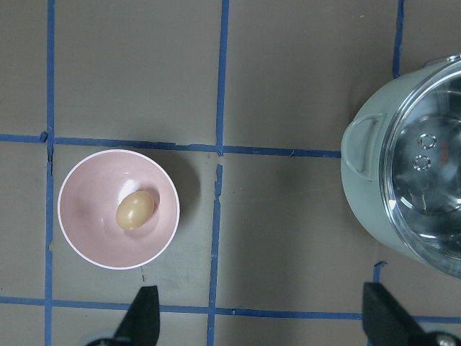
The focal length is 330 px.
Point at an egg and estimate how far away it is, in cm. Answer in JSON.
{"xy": [135, 209], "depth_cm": 44.2}
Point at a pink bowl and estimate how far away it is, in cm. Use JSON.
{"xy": [80, 238], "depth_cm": 42.9}
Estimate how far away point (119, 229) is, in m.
0.47
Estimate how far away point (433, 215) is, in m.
0.44
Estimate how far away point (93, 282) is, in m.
0.49
